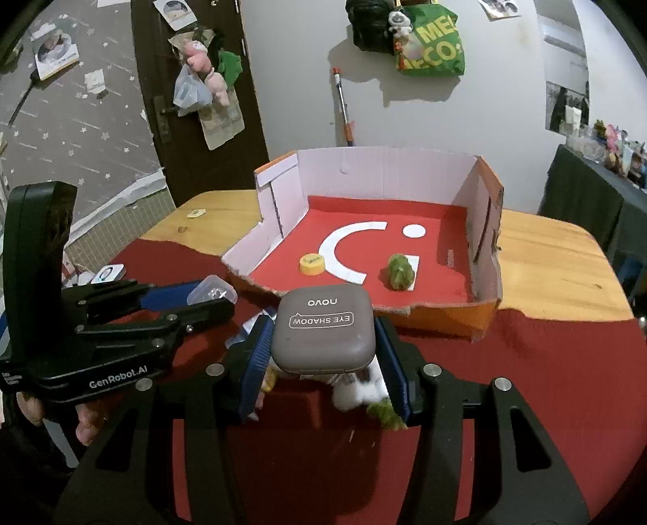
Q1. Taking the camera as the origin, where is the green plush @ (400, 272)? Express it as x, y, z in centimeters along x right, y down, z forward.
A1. (7.9, 1.4, 23.4)

